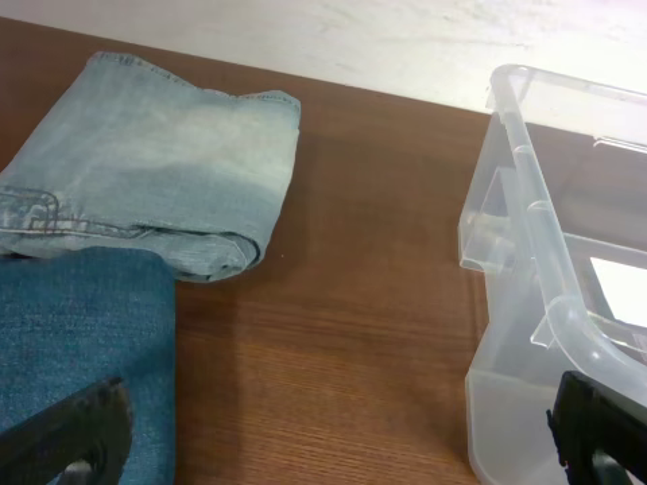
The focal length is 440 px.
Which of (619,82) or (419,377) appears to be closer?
(419,377)

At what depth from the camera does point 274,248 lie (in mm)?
341

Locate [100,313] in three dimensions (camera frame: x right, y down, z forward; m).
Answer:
(-0.105, 0.033, 0.211)

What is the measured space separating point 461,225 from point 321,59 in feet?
1.076

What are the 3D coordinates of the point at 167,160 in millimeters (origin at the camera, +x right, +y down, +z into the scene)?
(-113, -59, 324)

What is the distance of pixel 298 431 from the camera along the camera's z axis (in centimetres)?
23.9

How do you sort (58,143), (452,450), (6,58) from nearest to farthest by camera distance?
(452,450)
(58,143)
(6,58)

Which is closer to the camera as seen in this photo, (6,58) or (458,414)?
(458,414)

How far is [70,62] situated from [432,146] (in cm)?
44.3

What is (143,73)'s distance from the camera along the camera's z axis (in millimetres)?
407

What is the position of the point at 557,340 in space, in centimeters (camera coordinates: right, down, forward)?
(8.4, 3.5, 15.2)

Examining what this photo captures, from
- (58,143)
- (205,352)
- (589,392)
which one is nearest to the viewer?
(589,392)

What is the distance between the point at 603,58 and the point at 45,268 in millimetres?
615

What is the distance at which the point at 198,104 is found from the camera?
395 millimetres

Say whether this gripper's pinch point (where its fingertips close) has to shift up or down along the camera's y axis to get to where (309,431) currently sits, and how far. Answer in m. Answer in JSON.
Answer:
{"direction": "down", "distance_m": 0.070}

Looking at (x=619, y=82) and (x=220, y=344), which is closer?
(x=220, y=344)

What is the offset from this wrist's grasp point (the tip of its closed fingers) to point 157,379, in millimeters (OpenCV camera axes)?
(-81, 29, 110)

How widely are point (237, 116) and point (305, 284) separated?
0.170 m

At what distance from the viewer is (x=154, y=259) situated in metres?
0.241

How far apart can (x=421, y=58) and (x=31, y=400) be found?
540mm

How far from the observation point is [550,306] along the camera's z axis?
0.491 feet

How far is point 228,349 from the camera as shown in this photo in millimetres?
272

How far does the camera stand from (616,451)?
0.238ft

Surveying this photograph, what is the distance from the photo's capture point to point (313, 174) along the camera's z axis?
42.4cm

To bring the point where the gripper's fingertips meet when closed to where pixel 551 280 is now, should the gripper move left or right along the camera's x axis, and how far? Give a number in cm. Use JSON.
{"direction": "right", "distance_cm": 7.8}

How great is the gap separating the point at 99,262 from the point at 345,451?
0.162 m

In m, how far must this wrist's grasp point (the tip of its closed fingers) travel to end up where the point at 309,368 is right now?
0.179
